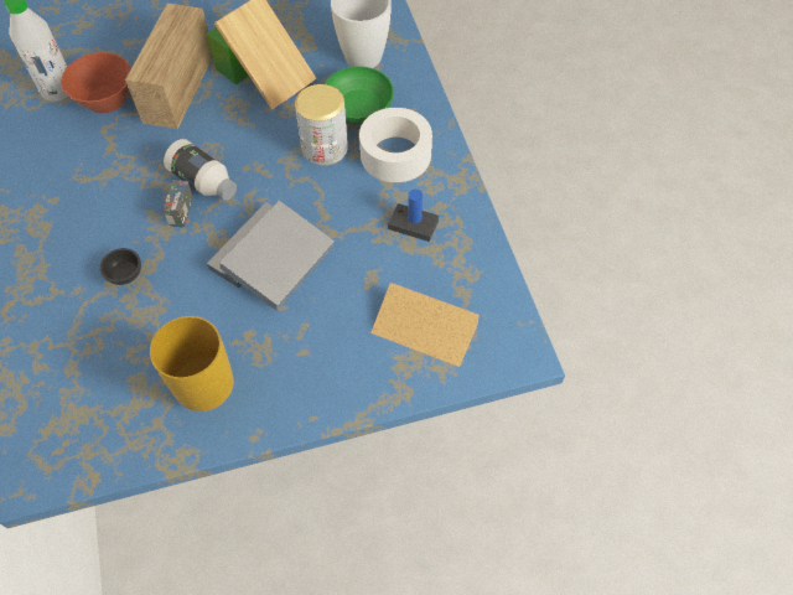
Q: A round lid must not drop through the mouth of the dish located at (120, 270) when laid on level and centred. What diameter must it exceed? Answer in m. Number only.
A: 0.05
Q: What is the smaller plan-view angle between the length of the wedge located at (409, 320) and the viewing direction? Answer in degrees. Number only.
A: 67
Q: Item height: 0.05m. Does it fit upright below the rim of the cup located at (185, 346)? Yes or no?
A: yes
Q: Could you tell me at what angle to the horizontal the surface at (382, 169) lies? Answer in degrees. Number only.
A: 90
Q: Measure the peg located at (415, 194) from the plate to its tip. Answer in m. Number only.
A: 0.06
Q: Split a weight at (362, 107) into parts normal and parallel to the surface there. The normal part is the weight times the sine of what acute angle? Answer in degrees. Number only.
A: 90
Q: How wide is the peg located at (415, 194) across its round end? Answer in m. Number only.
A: 0.02
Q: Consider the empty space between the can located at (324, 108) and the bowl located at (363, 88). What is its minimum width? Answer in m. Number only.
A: 0.01
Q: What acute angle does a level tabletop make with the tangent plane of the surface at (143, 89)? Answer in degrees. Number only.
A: 90
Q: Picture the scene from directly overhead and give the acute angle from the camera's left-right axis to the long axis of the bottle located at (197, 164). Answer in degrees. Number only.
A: 39
